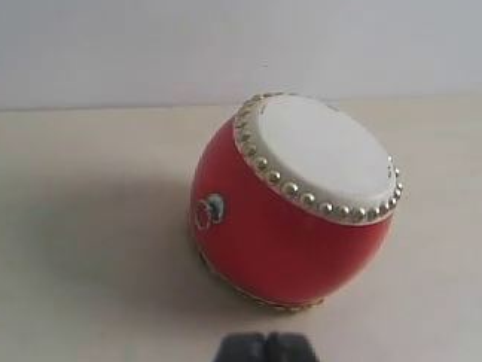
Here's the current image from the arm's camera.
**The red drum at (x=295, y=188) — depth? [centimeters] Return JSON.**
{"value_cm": 44.2}

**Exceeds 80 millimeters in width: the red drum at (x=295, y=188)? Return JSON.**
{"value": true}

